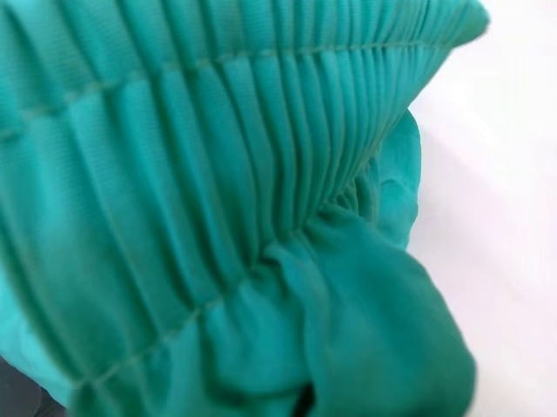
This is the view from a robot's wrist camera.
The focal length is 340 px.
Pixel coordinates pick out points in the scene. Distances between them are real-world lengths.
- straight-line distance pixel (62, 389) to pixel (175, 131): 7 cm
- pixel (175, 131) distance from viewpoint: 9 cm
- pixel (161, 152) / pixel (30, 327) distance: 5 cm
